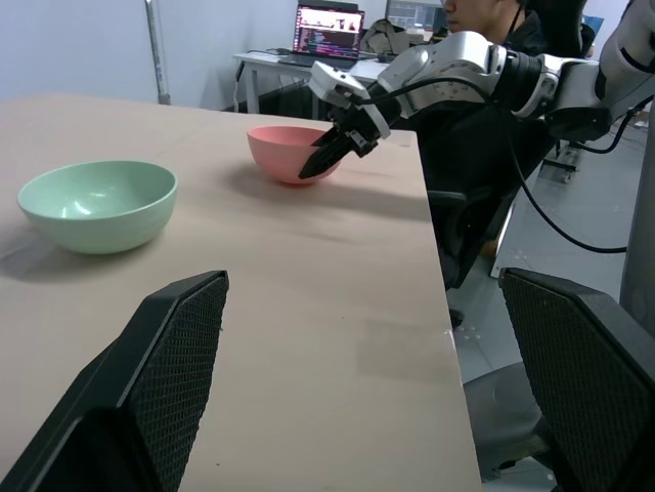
### Which is farther out, the point at (136, 169) or the point at (528, 27)?
the point at (528, 27)

### Could you tell me how far apart the point at (528, 27) and the point at (359, 87) really are?
64.0 cm

### Does the point at (359, 87) or the point at (192, 336) sit farther from the camera?
the point at (359, 87)

### So how far away from us is the point at (536, 94) in this picture?
42.7 cm

### Given the point at (477, 51) and the point at (162, 156), return the one closer to the camera.
the point at (477, 51)

### How far does the point at (536, 94) sit from the point at (136, 169)?
43.1 cm

### What distance separates the point at (477, 51) from the point at (162, 156)?
43.3 cm

